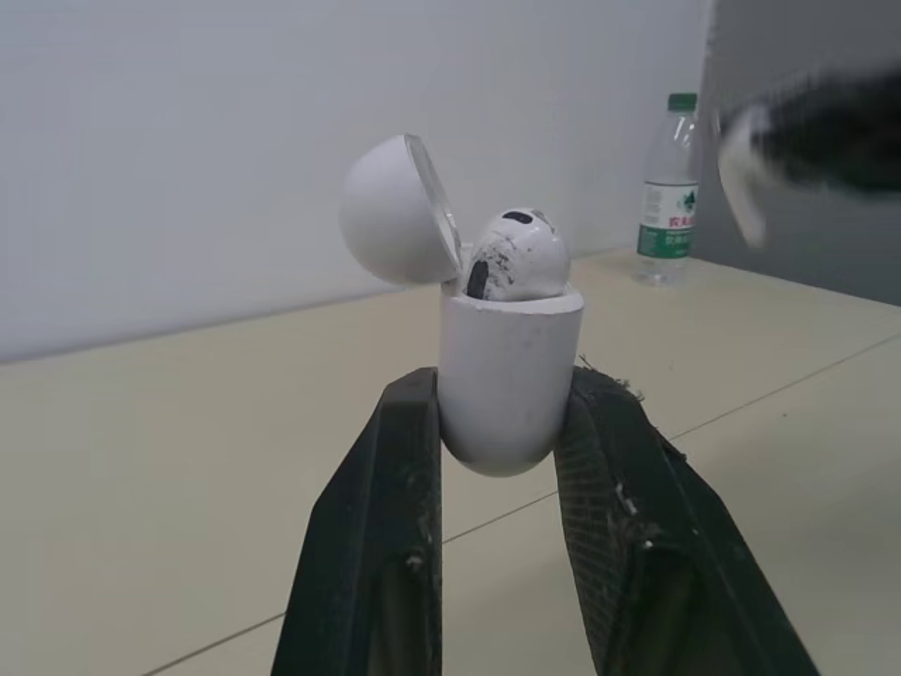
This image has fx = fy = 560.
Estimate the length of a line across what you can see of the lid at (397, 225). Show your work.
True span ≈ 1.9 cm
Edge pixels: (373, 150), (417, 284)
Apparent span = √((417 − 373)² + (284 − 150)²) = 141 px
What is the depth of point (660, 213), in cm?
65.5
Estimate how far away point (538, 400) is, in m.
0.079
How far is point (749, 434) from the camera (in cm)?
37.1
